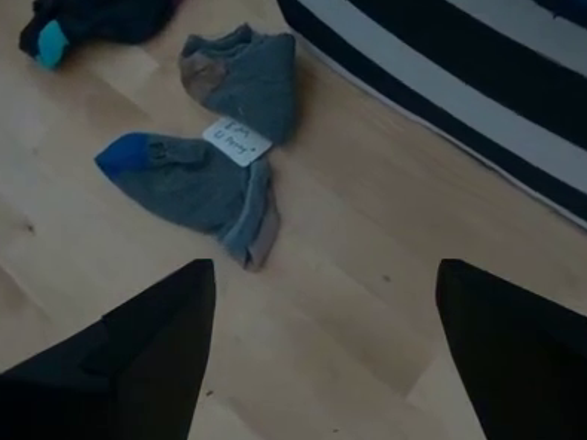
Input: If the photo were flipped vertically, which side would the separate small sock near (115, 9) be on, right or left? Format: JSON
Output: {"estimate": "left"}
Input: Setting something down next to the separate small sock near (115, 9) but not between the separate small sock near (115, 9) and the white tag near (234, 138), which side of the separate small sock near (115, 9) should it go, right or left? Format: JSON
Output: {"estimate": "left"}
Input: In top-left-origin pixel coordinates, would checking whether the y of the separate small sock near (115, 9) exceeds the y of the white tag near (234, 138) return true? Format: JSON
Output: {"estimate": "no"}
